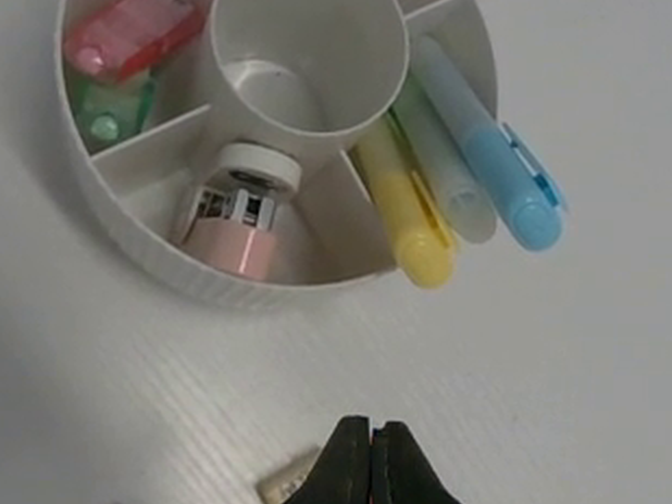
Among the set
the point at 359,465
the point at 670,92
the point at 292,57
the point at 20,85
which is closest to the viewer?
the point at 359,465

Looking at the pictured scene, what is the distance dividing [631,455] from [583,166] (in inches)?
5.62

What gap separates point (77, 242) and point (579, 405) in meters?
0.236

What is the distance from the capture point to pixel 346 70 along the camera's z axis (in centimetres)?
29.7

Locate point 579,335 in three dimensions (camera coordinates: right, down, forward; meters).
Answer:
(0.117, 0.040, 0.402)

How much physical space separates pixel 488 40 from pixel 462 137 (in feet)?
0.177

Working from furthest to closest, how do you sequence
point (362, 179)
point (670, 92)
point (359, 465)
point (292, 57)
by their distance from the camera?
point (670, 92) > point (292, 57) > point (362, 179) > point (359, 465)

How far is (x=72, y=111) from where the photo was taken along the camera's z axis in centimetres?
27.2

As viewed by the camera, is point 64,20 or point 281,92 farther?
point 281,92

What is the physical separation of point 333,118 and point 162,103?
0.059 m

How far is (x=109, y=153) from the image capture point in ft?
0.861

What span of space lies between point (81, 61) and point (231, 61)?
67mm

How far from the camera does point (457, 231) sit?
0.869 feet

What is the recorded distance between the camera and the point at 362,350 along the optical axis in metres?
0.372

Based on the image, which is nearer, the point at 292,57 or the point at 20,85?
the point at 292,57

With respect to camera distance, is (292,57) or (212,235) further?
(292,57)

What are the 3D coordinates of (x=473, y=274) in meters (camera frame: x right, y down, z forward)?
(0.063, 0.011, 0.393)

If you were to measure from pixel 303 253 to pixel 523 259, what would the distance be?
0.134m

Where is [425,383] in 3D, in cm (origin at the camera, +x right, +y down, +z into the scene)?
(4.0, 5.9, 37.7)

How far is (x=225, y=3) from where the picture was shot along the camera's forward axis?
0.881ft

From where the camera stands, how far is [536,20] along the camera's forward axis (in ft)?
1.398

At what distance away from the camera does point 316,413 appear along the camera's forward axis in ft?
1.188

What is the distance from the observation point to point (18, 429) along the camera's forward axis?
1.084ft
